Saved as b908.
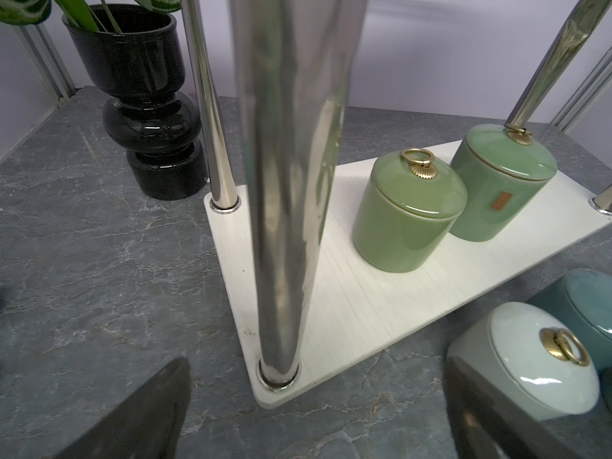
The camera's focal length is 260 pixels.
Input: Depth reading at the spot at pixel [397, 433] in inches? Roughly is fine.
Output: 8 inches
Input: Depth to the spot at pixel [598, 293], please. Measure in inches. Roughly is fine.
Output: 9 inches
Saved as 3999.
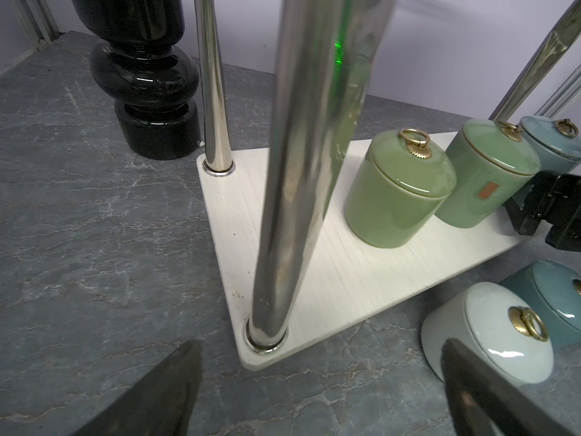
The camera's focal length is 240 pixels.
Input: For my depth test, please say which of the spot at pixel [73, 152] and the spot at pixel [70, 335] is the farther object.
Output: the spot at pixel [73, 152]
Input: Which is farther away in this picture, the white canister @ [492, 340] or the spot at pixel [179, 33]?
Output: the spot at pixel [179, 33]
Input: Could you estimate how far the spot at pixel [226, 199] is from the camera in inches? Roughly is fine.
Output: 9 inches
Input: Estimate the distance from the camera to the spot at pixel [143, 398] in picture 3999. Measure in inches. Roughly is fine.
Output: 3 inches
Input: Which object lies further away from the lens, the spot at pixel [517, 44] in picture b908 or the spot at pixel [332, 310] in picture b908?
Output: the spot at pixel [517, 44] in picture b908
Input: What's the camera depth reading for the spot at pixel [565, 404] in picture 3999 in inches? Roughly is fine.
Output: 9 inches
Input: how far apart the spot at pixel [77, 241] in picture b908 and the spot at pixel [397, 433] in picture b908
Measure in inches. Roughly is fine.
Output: 15 inches
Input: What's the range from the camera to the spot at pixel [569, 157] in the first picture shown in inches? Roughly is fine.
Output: 22 inches
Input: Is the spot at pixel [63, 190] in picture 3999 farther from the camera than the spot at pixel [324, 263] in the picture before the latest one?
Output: yes
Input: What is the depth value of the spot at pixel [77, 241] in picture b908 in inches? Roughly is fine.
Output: 12 inches
